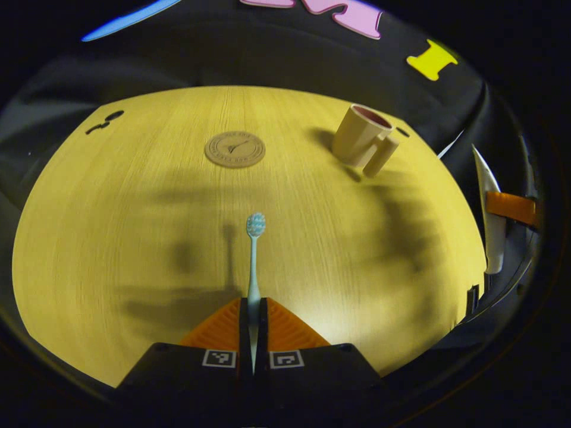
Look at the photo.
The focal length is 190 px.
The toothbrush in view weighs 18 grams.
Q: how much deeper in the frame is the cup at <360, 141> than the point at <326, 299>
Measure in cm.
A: approximately 7.5 cm
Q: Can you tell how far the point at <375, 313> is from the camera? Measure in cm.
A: approximately 17.6 cm
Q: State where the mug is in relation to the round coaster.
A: The mug is on the table to the right of the round coaster.
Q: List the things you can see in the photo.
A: A toothbrush, a mug, a round coaster, a wooden table, gripper fingers, dark fabric and some colorful shapes.
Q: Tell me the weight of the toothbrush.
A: 18 grams
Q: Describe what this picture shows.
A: A gripper holds a toothbrush above a light wooden table, with a mug and a round coaster on it and dark fabric around it.
